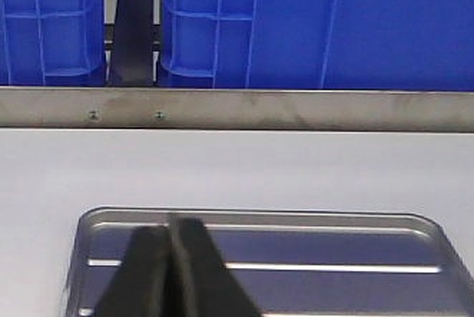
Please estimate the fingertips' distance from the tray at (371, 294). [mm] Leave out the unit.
331
